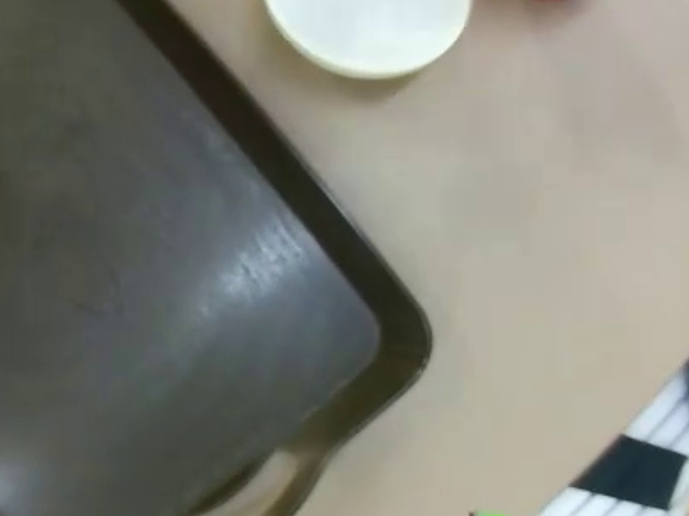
A string stretched from point [529, 298] to point [679, 186] would measure 15.0 cm.
Point [679, 186] sits 39.0 cm from the camera.
Of point [232, 430] and point [622, 66], nearest the camera position is point [232, 430].
In this image, the depth of point [488, 488] is roughly 35.0 cm.
